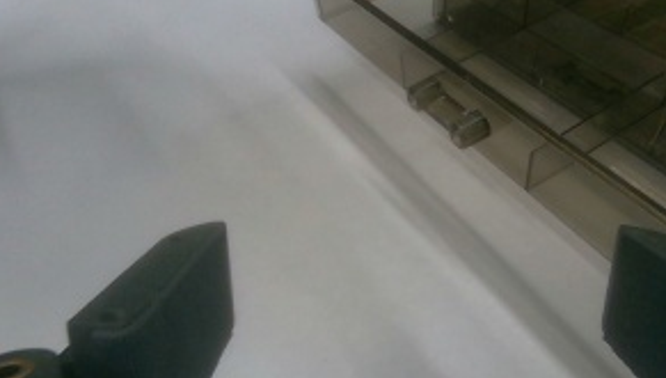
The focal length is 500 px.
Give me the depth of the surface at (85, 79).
300 millimeters
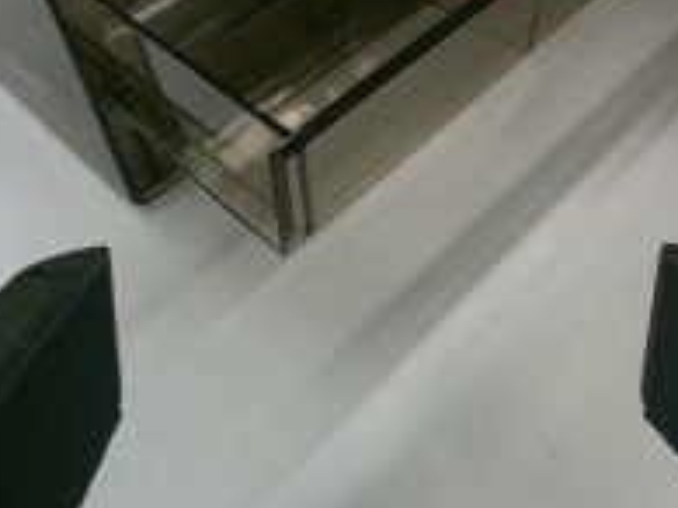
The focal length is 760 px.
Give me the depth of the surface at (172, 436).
167 millimeters
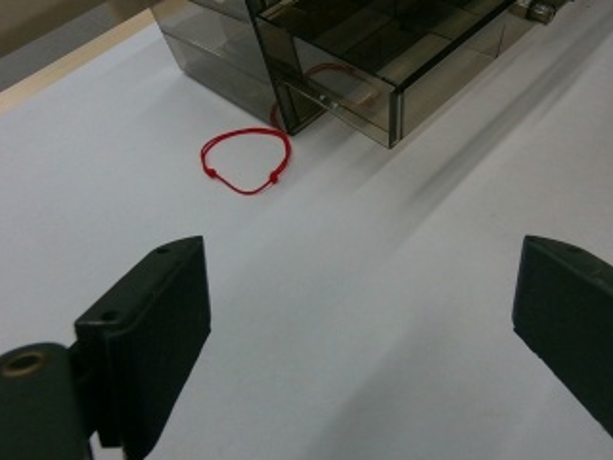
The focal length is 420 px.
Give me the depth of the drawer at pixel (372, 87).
169 millimeters
